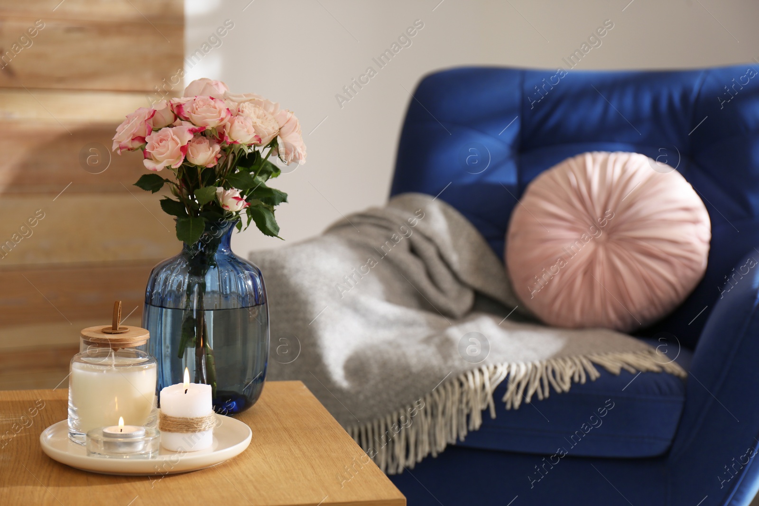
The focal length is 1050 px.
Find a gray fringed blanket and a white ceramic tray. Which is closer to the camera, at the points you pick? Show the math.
Gray fringed blanket: pixel (421, 330), depth ≈ 201.9 cm
White ceramic tray: pixel (155, 466), depth ≈ 123.0 cm
Comparison: 123.0 < 201.9
Closer: white ceramic tray
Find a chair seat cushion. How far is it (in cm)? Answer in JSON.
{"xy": [594, 417], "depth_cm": 177.7}
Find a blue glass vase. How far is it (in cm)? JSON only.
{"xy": [209, 320], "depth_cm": 137.8}
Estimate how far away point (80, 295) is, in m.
2.68
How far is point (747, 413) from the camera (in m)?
1.72
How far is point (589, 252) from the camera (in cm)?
209.2
